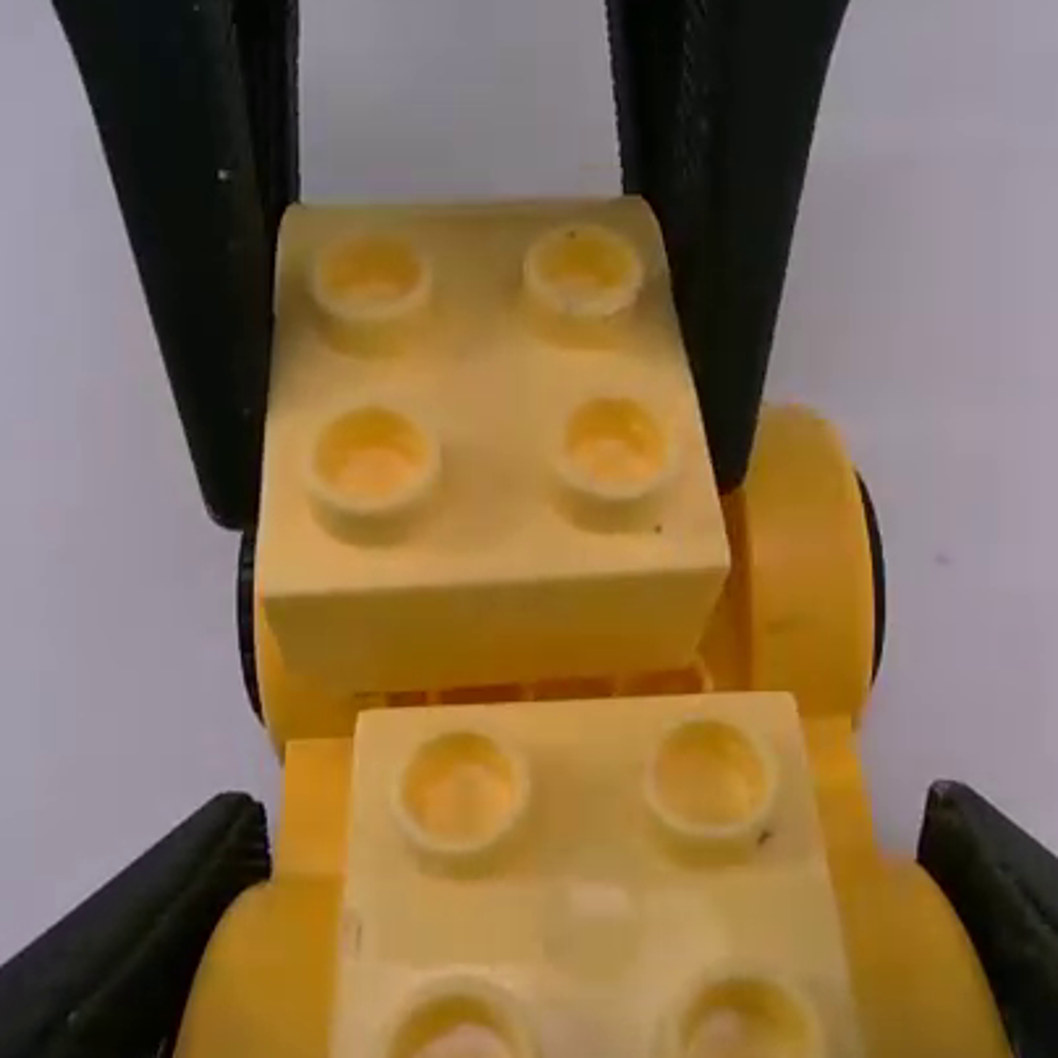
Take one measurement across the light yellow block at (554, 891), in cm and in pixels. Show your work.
True size ≈ 3.2 cm
Opposite edges: (344, 891), (831, 891)
Size in the image = 831 − 344 = 487 px
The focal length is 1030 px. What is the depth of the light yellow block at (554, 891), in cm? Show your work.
Distance = focal length × true size / size in the image = 1030 × 3.2 / 487 = 6.8 cm
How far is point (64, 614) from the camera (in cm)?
12.2
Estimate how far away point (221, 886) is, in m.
0.081
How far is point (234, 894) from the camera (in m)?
0.083
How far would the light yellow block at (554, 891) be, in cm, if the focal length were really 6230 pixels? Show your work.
Distance = focal length × true size / size in the image = 6230 × 3.2 / 487 = 40.9 cm
